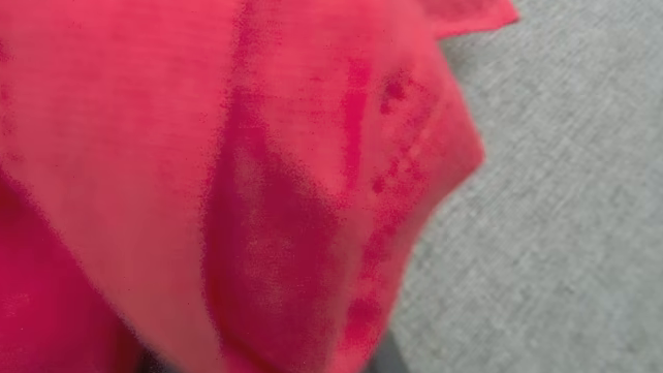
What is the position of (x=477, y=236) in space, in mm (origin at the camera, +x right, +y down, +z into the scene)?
(29, 10, 109)

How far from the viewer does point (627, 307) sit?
4.32 inches

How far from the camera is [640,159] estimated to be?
0.131 m

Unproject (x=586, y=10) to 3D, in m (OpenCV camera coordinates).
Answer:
(0.076, -0.053, 0.158)

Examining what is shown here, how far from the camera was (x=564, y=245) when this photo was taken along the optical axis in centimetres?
11.3

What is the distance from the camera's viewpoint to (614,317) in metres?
0.108

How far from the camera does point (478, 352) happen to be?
0.097m

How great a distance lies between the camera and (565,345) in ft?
0.336

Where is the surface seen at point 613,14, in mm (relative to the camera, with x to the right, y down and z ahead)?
(85, -52, 161)

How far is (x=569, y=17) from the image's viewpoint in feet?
0.509

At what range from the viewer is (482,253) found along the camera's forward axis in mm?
107

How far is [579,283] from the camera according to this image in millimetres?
109
